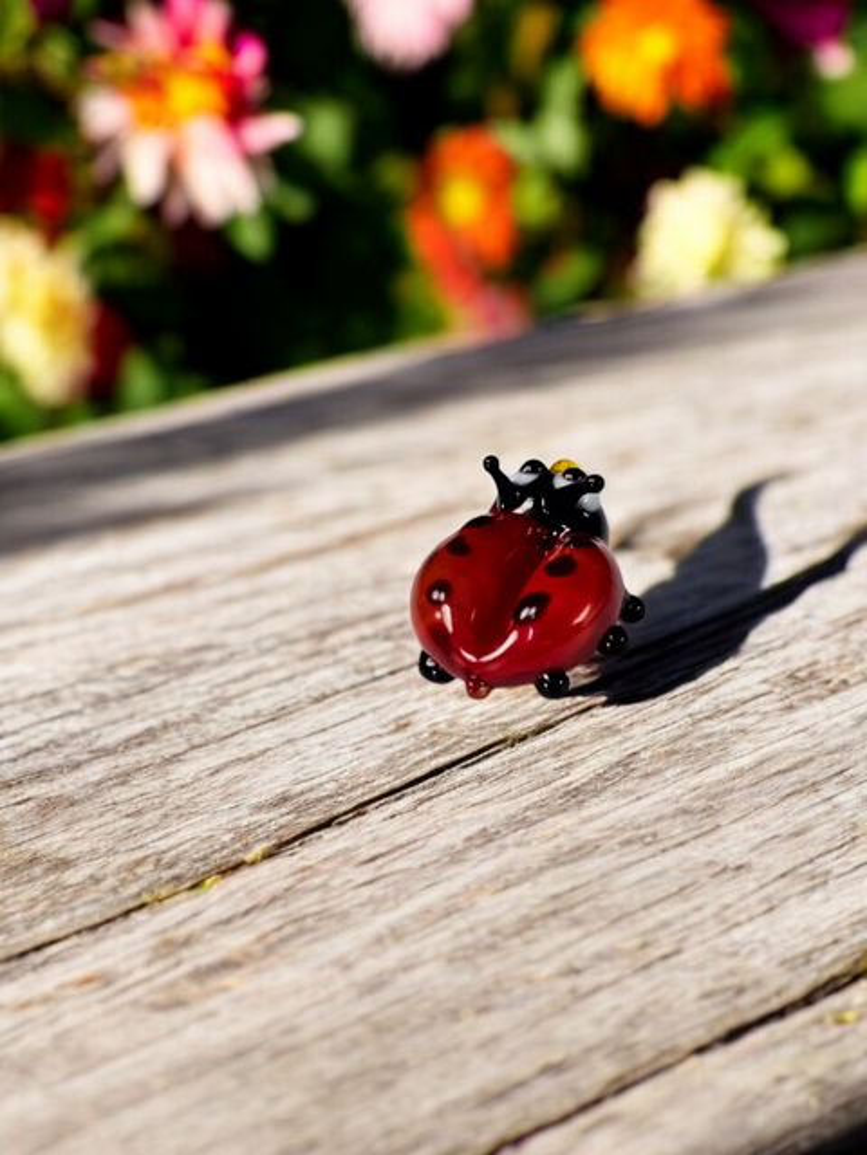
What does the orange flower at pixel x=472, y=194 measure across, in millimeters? 59 millimeters.
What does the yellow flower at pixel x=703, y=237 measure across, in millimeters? 54 millimeters.
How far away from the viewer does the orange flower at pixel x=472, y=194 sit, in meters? 1.057 meters.
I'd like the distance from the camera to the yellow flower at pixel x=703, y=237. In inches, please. 40.2 inches.
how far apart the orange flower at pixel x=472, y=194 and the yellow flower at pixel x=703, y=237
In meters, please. 0.101 meters.
